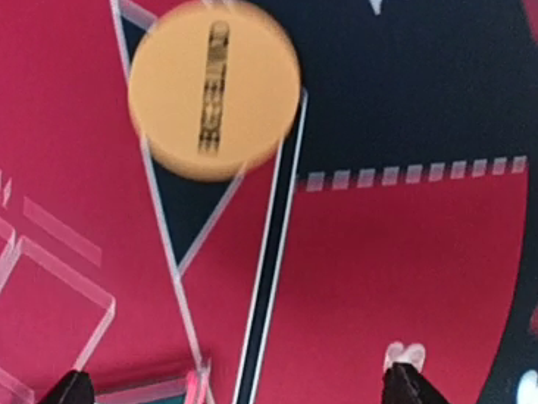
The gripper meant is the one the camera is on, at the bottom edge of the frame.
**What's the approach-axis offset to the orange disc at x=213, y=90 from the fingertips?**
Approximately 0.074 m.

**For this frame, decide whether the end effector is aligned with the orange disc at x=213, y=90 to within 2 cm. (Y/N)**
N.

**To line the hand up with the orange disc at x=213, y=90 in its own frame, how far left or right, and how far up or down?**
0.007 m left and 0.037 m up.

